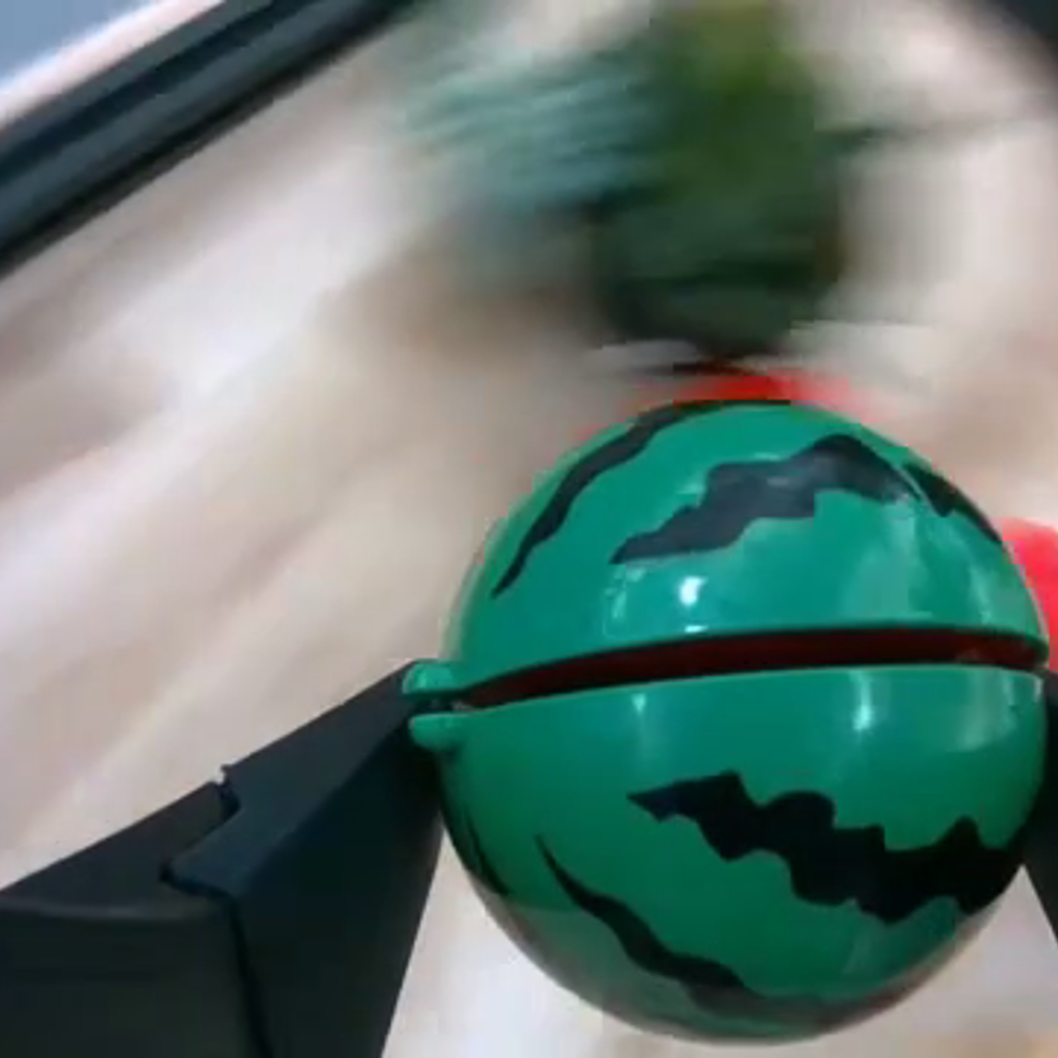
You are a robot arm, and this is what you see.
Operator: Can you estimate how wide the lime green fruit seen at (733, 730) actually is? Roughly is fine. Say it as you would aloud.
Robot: Fifty-seven millimetres.
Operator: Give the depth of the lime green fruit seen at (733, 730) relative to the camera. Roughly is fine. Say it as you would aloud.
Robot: Seventy-four millimetres.
